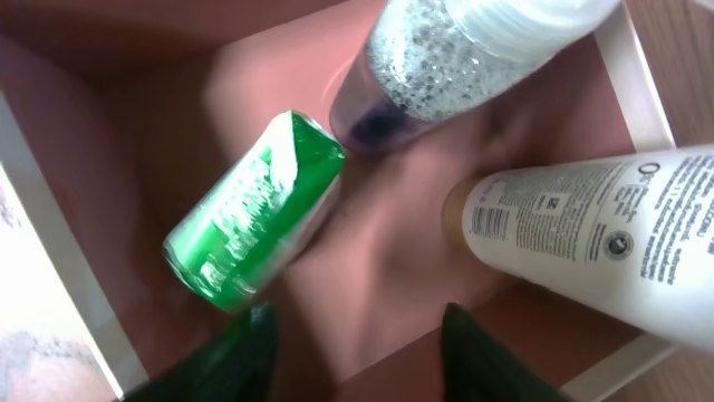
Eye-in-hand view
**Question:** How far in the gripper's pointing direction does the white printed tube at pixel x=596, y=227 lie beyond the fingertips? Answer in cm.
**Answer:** Roughly 2.5 centimetres ahead of the tips.

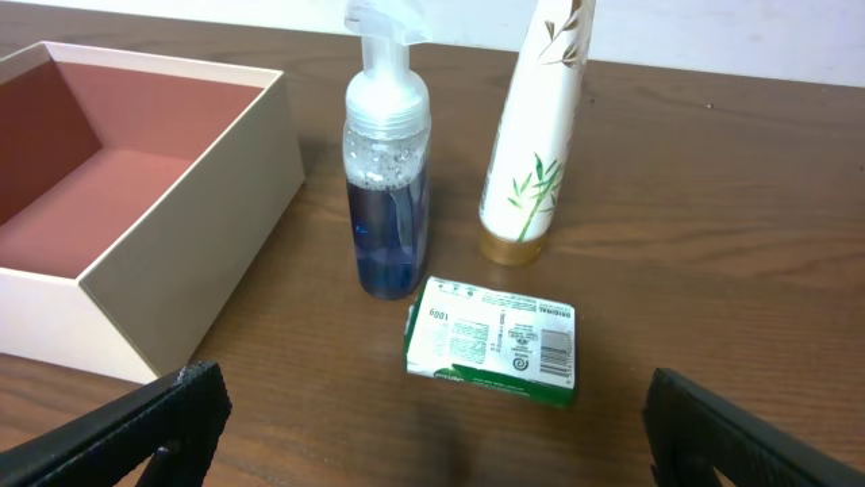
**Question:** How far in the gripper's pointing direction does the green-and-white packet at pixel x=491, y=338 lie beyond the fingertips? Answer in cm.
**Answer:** Roughly 11.9 centimetres ahead of the tips.

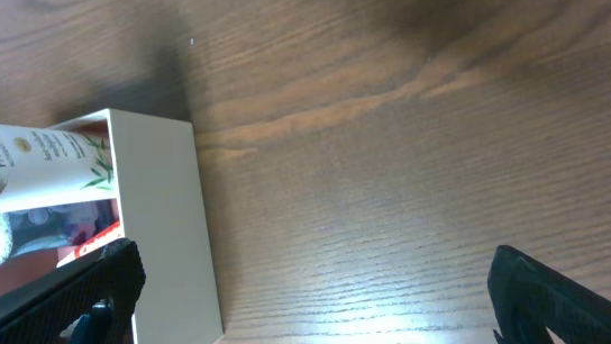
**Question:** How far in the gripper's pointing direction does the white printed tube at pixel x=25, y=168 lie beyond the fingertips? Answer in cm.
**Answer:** Roughly 11.5 centimetres ahead of the tips.

